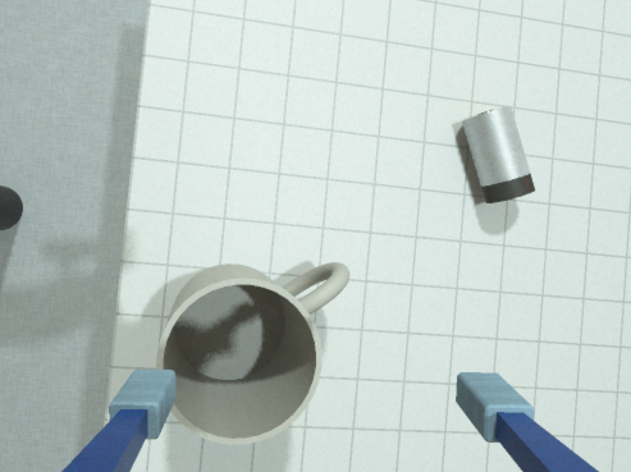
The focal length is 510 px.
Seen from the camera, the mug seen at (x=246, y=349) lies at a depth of 33.8 centimeters.
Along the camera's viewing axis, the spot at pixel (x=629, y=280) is 40.6 centimeters out.
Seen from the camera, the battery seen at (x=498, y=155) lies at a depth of 34.6 centimeters.
